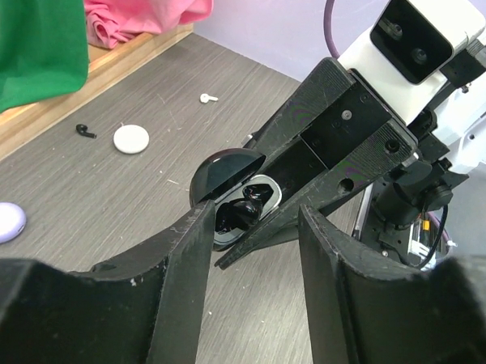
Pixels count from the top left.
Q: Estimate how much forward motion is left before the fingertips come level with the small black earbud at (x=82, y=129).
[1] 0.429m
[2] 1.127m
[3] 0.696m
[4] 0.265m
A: [4]
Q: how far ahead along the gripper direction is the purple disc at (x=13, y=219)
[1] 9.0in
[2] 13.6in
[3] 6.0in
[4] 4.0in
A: [4]
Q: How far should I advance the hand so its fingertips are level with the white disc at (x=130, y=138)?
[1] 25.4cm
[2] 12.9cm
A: [1]
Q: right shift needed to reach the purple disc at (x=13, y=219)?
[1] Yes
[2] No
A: [2]
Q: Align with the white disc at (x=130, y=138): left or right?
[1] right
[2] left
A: [2]
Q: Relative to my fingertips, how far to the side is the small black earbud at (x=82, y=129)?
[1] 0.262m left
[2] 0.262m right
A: [1]
